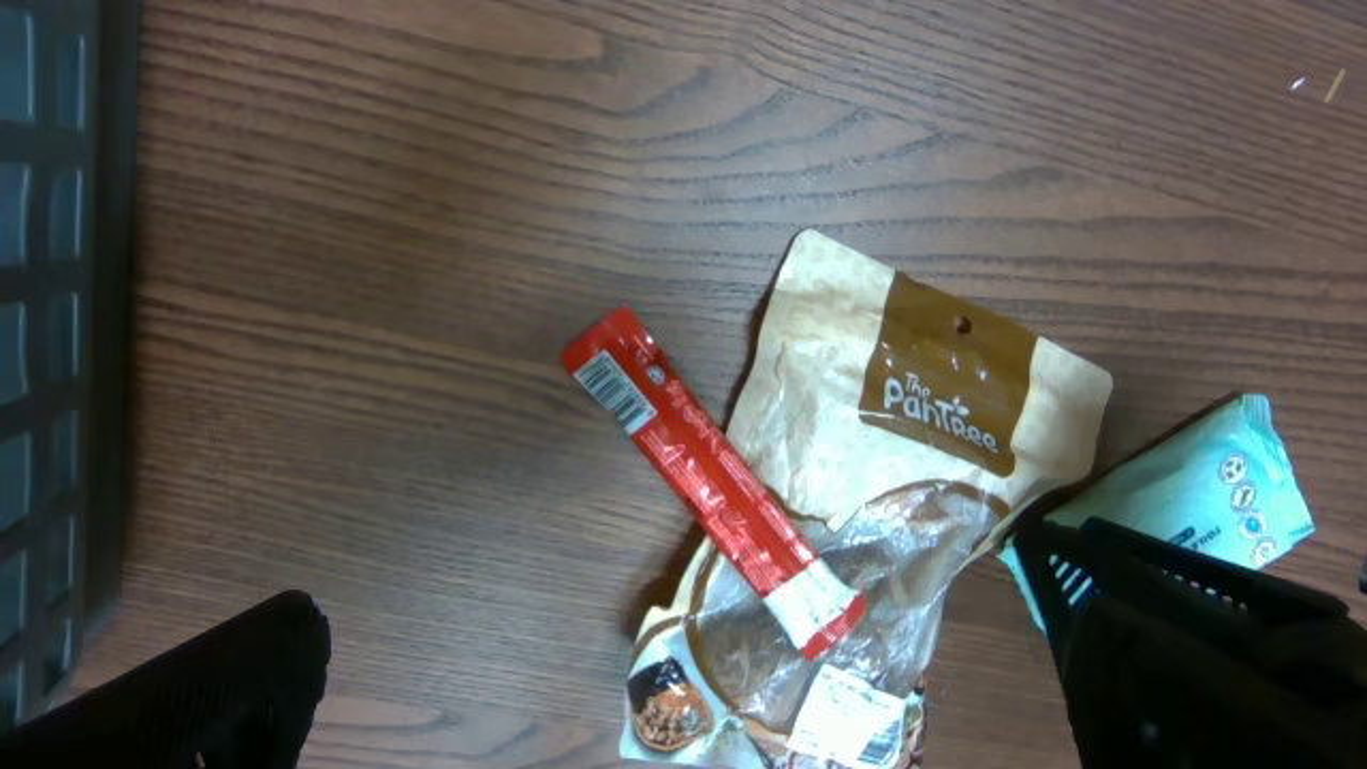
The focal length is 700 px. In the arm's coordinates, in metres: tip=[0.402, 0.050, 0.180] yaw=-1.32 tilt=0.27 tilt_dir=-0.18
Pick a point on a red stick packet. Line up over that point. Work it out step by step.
Red stick packet: pixel (614, 359)
Going straight down, the gripper lands at: (632, 379)
Error right in the picture: about -0.007 m
Error up in the picture: about 0.008 m
Picture right, in the arm's axes = (cos(yaw), sin(yaw)) = (cos(-1.32), sin(-1.32)) = (0.248, -0.969)
Picture up, in the arm's axes = (-sin(yaw), cos(yaw)) = (0.969, 0.248)
Move = error right * picture right + error up * picture up = -0.007 * (0.248, -0.969) + 0.008 * (0.969, 0.248) = (0.006, 0.009) m
Target = tip + move = (0.402, 0.050) + (0.006, 0.009) = (0.408, 0.059) m
Length of the move = sqrt(0.006^2 + 0.009^2) = 0.011 m
Lined up before moving (within 0.02 m)? 0.011 < 0.02, so yes
